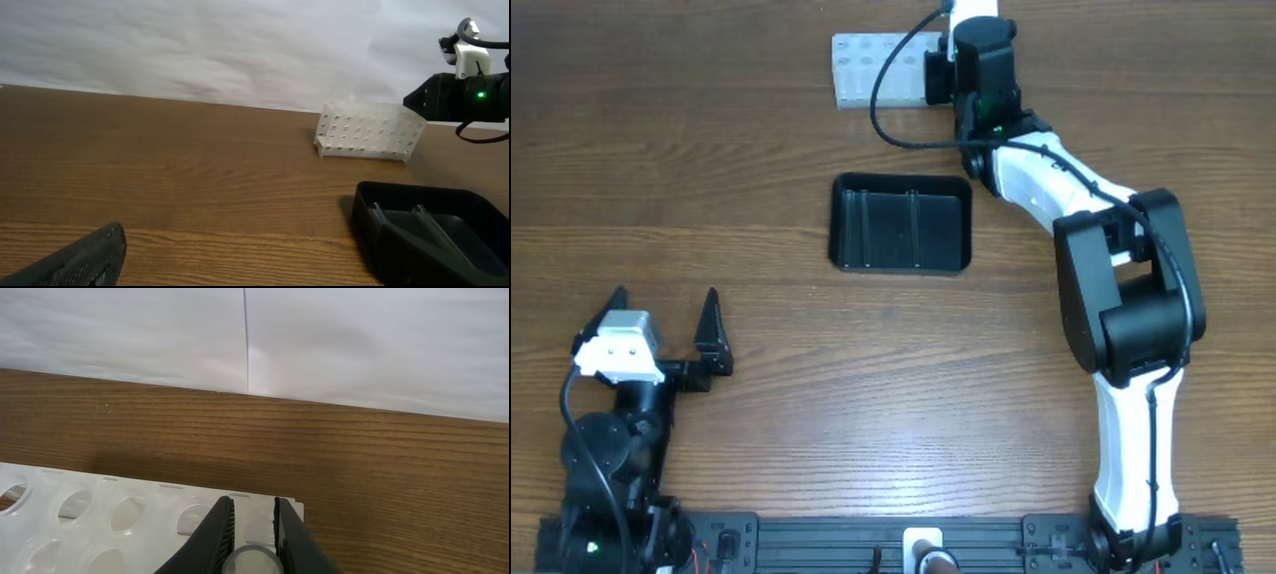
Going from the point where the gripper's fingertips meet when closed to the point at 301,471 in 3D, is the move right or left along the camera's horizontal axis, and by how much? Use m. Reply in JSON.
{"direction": "right", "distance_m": 0.040}

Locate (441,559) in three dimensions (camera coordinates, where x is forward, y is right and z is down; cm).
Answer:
(18.7, 13.5, 9.2)

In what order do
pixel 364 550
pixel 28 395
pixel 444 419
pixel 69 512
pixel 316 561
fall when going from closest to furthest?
pixel 316 561 → pixel 69 512 → pixel 364 550 → pixel 444 419 → pixel 28 395

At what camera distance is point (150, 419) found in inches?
10.19

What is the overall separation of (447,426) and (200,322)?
0.824ft

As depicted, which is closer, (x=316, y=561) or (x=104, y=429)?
(x=316, y=561)

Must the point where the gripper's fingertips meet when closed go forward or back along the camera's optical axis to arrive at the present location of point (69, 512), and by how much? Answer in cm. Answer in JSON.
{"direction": "forward", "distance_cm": 2.5}

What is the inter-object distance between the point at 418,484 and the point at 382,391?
88 mm

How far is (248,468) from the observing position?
0.739 feet

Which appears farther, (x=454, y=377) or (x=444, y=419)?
(x=444, y=419)

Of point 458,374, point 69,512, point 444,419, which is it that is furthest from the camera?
point 444,419

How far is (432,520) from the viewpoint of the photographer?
0.203 meters

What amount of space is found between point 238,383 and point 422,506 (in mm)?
197

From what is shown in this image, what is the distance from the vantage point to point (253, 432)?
0.808ft

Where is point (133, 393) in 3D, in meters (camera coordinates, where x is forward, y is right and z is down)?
(0.281, -0.132, -0.043)

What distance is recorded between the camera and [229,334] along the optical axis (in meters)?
0.226

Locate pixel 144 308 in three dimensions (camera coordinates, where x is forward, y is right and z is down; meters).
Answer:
(0.220, -0.094, -0.107)

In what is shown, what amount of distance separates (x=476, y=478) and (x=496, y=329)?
0.121 meters

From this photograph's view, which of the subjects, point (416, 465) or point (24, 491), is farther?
point (416, 465)

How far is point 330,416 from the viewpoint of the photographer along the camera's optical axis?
10.03 inches

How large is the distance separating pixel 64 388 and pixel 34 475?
8.14 inches

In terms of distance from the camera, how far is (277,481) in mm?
218

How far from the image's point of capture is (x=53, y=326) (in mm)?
254

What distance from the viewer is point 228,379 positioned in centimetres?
26.5

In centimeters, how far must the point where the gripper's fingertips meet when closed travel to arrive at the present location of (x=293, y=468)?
13.2

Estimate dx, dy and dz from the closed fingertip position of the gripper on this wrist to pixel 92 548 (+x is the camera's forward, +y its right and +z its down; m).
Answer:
(0.017, -0.073, 0.022)

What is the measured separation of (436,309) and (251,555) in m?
0.213
